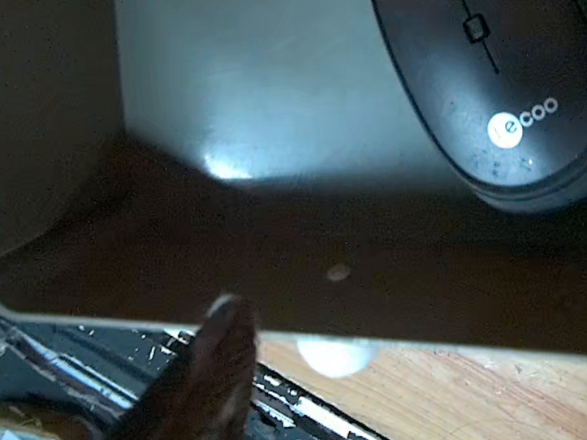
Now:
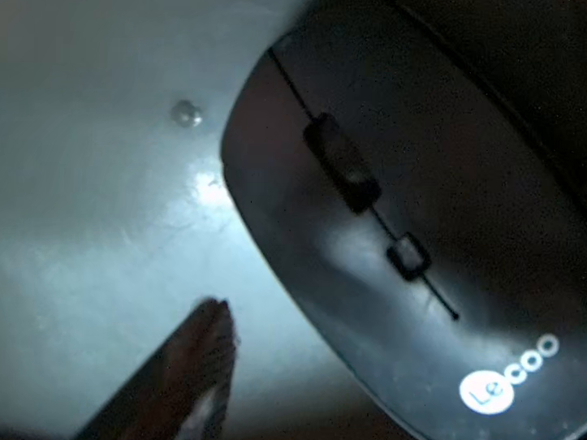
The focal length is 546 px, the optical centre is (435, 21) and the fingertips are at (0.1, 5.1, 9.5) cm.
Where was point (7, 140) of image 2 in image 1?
out of view
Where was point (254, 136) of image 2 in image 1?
out of view
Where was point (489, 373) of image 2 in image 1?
[510, 115]
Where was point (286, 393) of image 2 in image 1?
[380, 168]
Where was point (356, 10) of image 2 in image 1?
out of view
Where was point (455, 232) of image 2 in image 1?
[509, 23]
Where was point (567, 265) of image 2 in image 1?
[576, 65]
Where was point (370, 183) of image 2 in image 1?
out of view
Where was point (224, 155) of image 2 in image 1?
out of view
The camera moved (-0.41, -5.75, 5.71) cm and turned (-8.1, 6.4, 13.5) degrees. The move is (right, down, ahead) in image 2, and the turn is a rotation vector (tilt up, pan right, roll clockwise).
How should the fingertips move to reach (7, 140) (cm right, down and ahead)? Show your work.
In image 1: out of view, so can't triangulate
Depth: about 12.5 cm
Right of the camera = (x - centre x) * depth / focal length = (7 - 435) * 12.5 / 546 = -9.8 cm
Down from the camera = (y - centre y) * depth / focal length = (140 - 21) * 12.5 / 546 = 2.7 cm
From the fingertips = (right, down, depth) - fingertips = (-9.8, 2.7, 12.5) - (0.1, 5.1, 9.5) = (-9.9, -2.4, 3.0) cm
Would closing now pinch that exact spot? no
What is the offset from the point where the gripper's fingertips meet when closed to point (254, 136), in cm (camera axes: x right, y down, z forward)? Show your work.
In image 1: out of view, so can't triangulate
Depth: about 10.3 cm
Right of the camera: about -3.4 cm
Down from the camera: about 2.0 cm
From the fingertips = (right, down, depth) - fingertips = (-3.4, 2.0, 10.3) - (0.1, 5.1, 9.5) = (-3.5, -3.1, 0.8) cm
Would closing now pinch that exact spot? no
